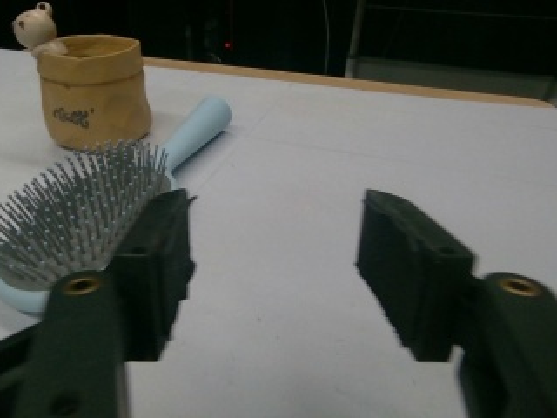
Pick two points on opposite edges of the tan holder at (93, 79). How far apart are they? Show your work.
Actual span: about 7.7 cm
Edges: (42, 98), (144, 81)
Span in the image = sqrt((144 - 42)^2 + (98 - 81)^2) = 103 px
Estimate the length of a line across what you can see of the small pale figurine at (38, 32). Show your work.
Actual span: about 2.6 cm
Edges: (19, 40), (54, 26)
Span in the image = sqrt((54 - 19)^2 + (40 - 26)^2) = 38 px
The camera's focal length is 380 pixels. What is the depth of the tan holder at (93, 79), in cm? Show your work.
Depth = focal length * actual span / span in the image = 380 * 7.7 / 103 = 28.4 cm
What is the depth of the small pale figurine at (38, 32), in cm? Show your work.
Depth = focal length * actual span / span in the image = 380 * 2.6 / 38 = 26.0 cm
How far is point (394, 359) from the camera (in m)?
0.15
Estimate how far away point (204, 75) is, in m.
0.47
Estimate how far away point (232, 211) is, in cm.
23.9
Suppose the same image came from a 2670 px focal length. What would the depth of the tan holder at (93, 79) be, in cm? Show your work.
Depth = focal length * actual span / span in the image = 2670 * 7.7 / 103 = 199.6 cm
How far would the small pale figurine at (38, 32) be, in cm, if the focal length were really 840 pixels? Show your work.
Depth = focal length * actual span / span in the image = 840 * 2.6 / 38 = 57.5 cm
